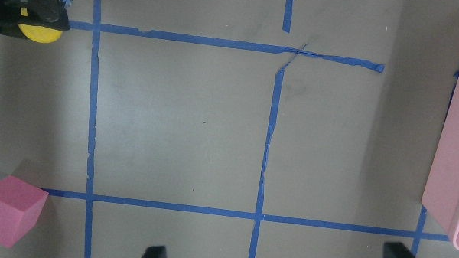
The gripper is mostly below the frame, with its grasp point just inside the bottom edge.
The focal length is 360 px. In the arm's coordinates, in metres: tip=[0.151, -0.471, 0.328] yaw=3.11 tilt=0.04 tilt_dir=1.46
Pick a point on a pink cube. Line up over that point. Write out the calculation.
Pink cube: at (23, 200)
Going straight down, the gripper lands at: (256, 128)
Offset right in the image ≈ -0.317 m
Offset up in the image ≈ -0.086 m
Image right, in the arm's axes = (cos(yaw), sin(yaw)) = (cos(3.11), sin(3.11)) = (-1.000, 0.032)
Image up, in the arm's axes = (-sin(yaw), cos(yaw)) = (-0.032, -1.000)
Move = offset right × image right + offset up × image up = -0.317 × (-1.000, 0.032) + (-0.086) × (-0.032, -1.000) = (0.320, 0.076) m
Goal = tip + move = (0.151, -0.471) + (0.320, 0.076) = (0.471, -0.395) m
Length of the move = √(0.320² + 0.076²) = 0.329 m
Lined up before moving (within 0.02 m)? 0.329 ≥ 0.02, so no
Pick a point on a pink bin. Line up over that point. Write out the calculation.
Pink bin: at (456, 196)
Going straight down, the gripper lands at: (256, 128)
Offset right in the image ≈ 0.237 m
Offset up in the image ≈ -0.076 m
Image right, in the arm's axes = (cos(yaw), sin(yaw)) = (cos(3.11), sin(3.11)) = (-1.000, 0.032)
Image up, in the arm's axes = (-sin(yaw), cos(yaw)) = (-0.032, -1.000)
Move = offset right × image right + offset up × image up = 0.237 × (-1.000, 0.032) + (-0.076) × (-0.032, -1.000) = (-0.235, 0.084) m
Goal = tip + move = (0.151, -0.471) + (-0.235, 0.084) = (-0.084, -0.387) m
Length of the move = √((-0.235)² + 0.084²) = 0.250 m
Lined up before moving (within 0.02 m)? 0.250 ≥ 0.02, so no
